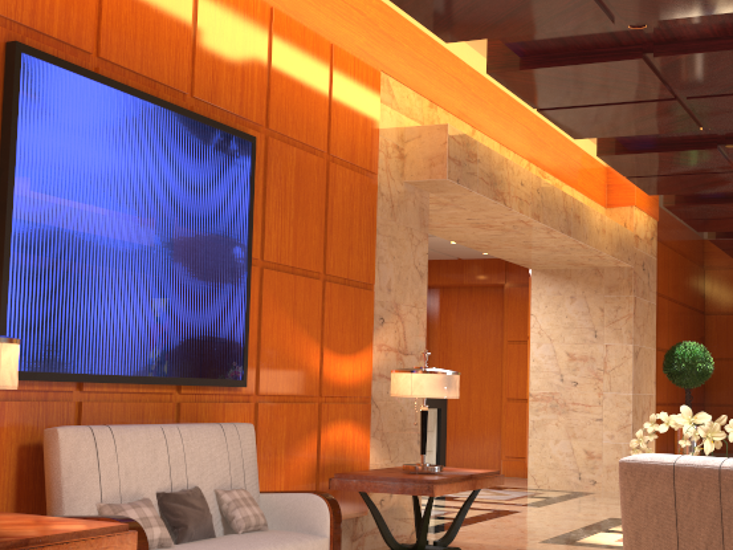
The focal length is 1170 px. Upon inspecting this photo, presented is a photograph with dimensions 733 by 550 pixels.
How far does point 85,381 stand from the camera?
17.8 ft

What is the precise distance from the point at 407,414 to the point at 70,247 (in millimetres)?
4171

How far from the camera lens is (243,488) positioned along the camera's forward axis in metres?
6.14

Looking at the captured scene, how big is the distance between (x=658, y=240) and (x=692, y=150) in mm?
7329

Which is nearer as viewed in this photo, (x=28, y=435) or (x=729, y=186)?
(x=28, y=435)

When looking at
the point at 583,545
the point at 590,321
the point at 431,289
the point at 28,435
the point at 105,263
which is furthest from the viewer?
the point at 431,289

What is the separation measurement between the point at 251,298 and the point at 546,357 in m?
8.42

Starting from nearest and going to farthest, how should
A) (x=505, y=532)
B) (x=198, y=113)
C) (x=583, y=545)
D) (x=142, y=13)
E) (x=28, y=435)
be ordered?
(x=28, y=435) → (x=142, y=13) → (x=198, y=113) → (x=583, y=545) → (x=505, y=532)

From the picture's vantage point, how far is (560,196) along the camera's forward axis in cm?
1153

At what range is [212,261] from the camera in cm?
641

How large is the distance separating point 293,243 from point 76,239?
2132mm

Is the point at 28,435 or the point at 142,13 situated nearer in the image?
the point at 28,435

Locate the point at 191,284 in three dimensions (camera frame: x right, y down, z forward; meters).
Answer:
(-0.93, 0.05, 6.23)

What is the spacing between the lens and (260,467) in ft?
22.7

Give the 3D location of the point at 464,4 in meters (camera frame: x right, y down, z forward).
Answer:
(0.54, -1.50, 6.53)

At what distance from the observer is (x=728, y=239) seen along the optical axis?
15.6 meters

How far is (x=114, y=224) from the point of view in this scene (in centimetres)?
565

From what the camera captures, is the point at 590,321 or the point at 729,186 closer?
the point at 729,186

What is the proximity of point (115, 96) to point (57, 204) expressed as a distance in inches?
27.4

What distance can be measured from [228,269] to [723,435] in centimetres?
292

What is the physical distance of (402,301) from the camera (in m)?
8.94

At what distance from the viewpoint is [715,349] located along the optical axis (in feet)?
67.3

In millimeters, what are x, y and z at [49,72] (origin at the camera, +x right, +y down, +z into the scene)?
(-1412, -904, 5255)
